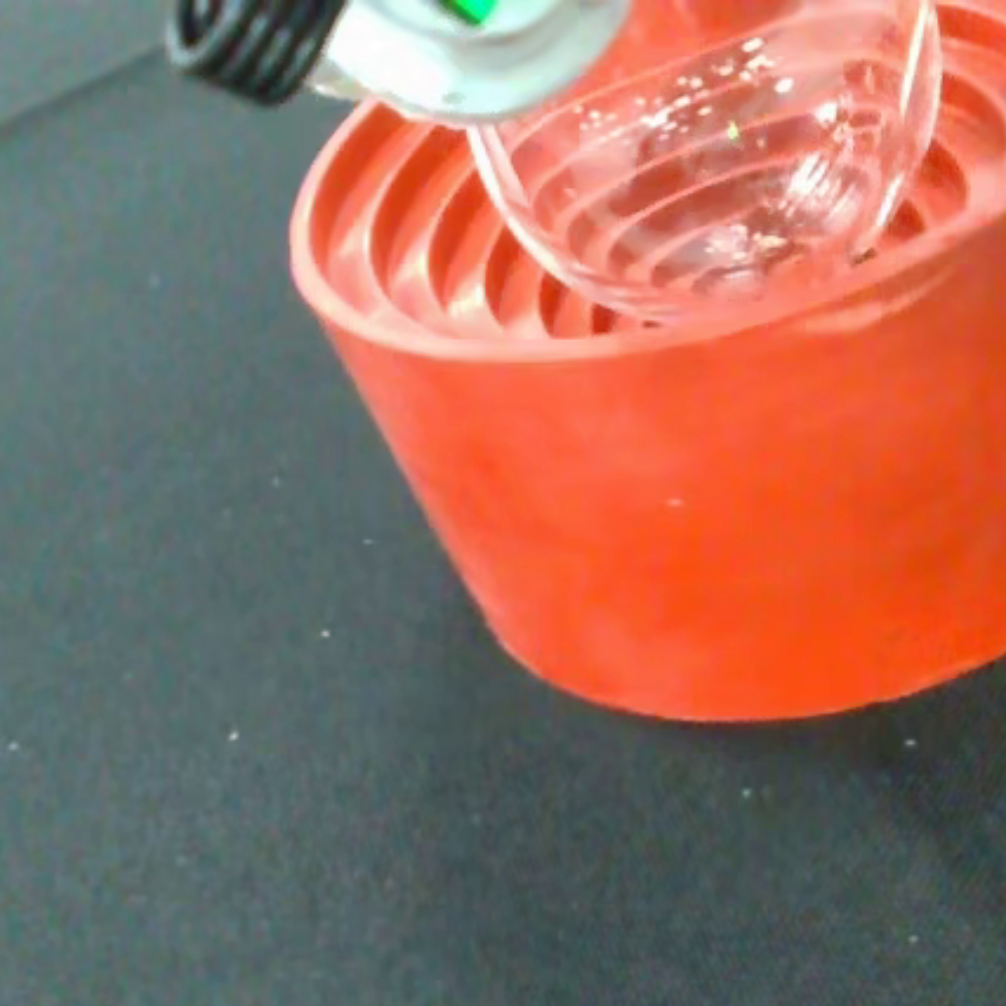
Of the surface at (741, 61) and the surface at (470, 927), the surface at (470, 927) is lower.
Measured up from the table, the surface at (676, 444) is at 38 millimetres.
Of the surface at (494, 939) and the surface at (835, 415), the surface at (835, 415) is higher.
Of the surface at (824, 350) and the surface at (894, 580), the surface at (894, 580) is lower.
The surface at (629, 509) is 31 millimetres above the table.
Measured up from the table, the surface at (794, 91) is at 48 millimetres.
